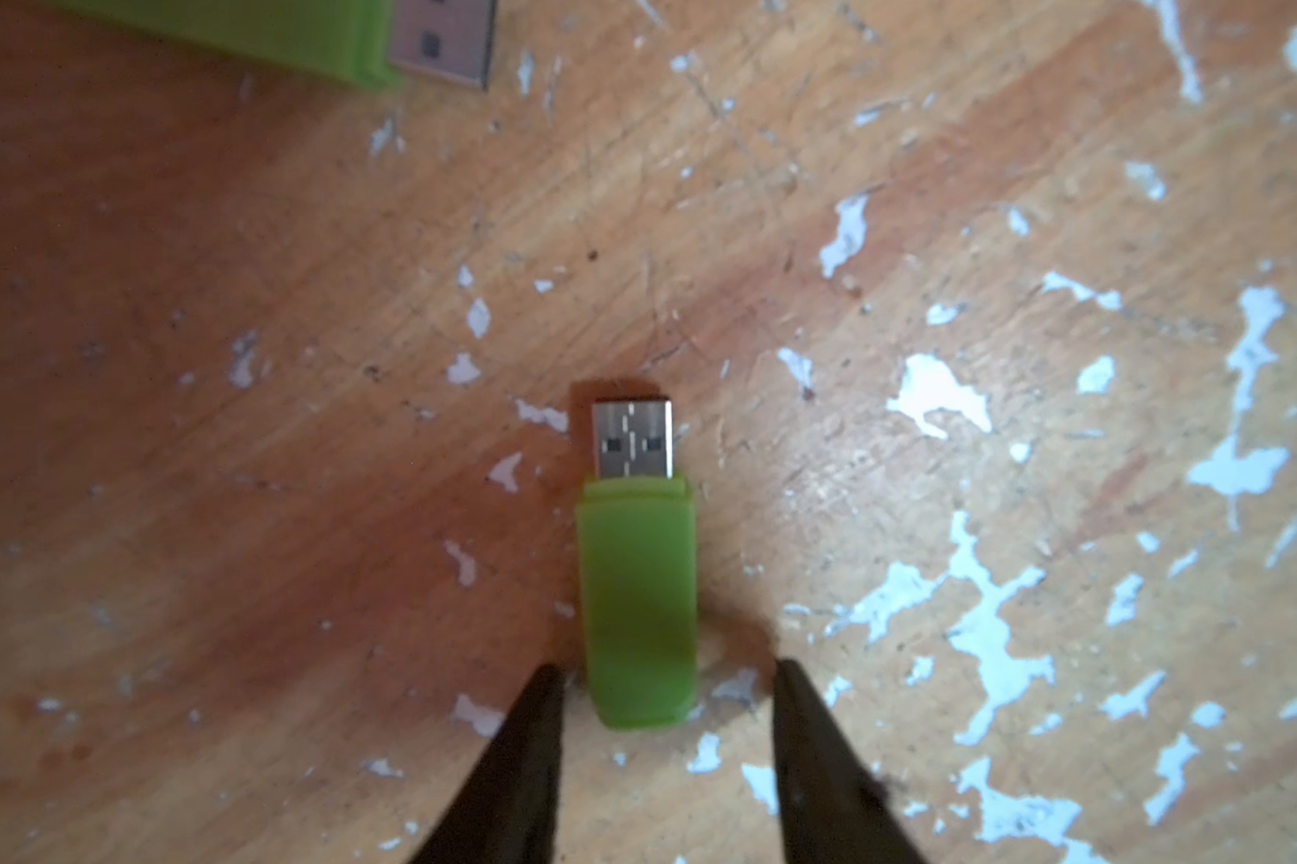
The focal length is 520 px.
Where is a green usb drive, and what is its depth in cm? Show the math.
Location: (635, 510)
Opposite edges: (629, 401), (645, 727)
Apparent size = √((645 − 629)² + (727 − 401)²) = 326 px
Physical size ≈ 5.2 cm
Distance = focal length × physical size ÷ apparent size = 520 × 5.2 ÷ 326 = 8.3 cm
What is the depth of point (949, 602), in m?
0.10
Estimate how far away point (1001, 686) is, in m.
0.10
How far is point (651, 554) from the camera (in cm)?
8.0
